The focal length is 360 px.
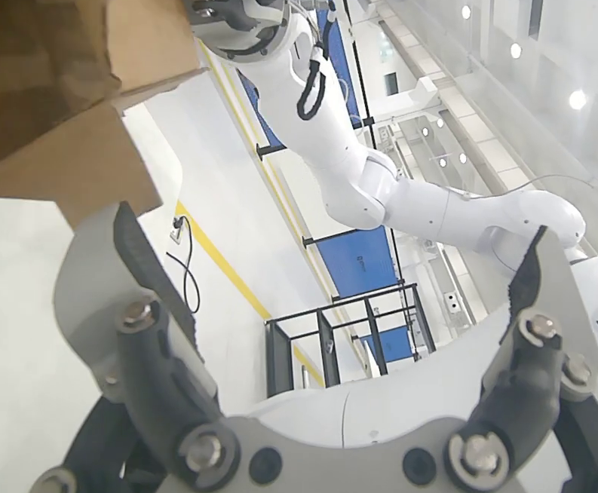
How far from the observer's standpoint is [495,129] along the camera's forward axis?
512.8 cm

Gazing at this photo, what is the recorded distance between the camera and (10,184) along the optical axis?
11.7 centimetres

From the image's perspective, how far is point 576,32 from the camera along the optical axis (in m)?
3.304

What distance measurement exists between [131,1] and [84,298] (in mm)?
89

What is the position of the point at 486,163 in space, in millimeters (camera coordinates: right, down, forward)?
(2903, -1267, 5189)

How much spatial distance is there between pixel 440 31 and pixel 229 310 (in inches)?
236.79

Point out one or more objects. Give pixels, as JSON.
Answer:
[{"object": "carton", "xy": [1, 34]}]

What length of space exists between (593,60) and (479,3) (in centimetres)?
209.3

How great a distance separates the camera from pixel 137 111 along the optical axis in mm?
561

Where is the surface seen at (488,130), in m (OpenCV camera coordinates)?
(3.022, -1.843, 5.302)

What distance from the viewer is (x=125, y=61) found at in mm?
103

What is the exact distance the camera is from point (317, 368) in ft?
12.061

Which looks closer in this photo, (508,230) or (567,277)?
(567,277)

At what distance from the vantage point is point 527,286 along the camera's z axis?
0.312 ft

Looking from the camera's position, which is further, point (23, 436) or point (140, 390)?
point (23, 436)

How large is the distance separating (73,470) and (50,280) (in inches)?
13.22

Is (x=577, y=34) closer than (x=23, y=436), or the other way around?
(x=23, y=436)

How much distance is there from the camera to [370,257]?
4.685m
